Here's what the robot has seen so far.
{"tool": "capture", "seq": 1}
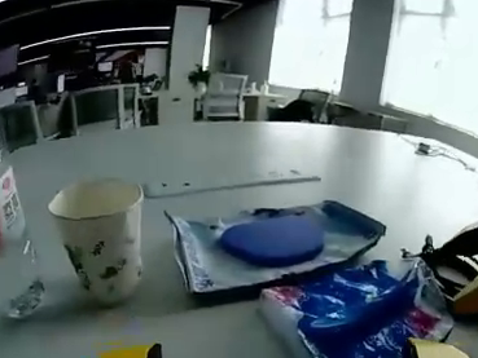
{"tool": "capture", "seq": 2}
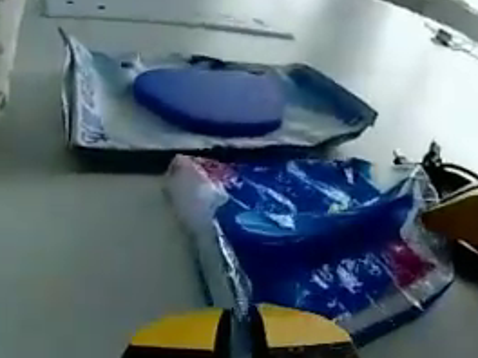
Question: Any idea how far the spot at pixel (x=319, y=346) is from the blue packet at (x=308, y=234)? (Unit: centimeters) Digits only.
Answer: 7.2

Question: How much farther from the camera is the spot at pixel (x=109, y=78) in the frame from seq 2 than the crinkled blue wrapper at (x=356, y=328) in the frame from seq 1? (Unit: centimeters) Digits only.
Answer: 8.4

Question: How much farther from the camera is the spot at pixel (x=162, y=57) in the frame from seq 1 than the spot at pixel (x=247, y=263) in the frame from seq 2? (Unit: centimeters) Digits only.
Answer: 534.3

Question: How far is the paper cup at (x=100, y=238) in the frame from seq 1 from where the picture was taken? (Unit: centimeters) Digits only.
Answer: 15.5

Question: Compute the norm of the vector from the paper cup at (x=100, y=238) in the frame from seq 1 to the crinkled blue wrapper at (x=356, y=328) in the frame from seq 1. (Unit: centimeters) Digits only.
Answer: 17.3

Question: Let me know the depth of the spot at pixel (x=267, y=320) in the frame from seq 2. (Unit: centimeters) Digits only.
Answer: 10.3

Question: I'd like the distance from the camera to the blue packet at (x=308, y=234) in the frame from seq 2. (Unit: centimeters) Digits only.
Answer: 15.8

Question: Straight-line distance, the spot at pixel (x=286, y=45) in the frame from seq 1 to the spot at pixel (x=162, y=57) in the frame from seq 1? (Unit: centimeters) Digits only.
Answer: 296.2

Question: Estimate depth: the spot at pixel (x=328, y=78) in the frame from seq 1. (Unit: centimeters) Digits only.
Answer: 317.6

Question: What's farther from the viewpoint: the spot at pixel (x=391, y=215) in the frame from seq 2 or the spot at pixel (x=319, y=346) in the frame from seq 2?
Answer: spot at pixel (x=391, y=215) in the frame from seq 2

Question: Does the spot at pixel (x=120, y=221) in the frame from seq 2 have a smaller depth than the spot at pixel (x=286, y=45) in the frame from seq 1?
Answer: Yes.

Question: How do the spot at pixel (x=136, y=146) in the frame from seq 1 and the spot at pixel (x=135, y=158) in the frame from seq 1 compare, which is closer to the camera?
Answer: spot at pixel (x=135, y=158) in the frame from seq 1

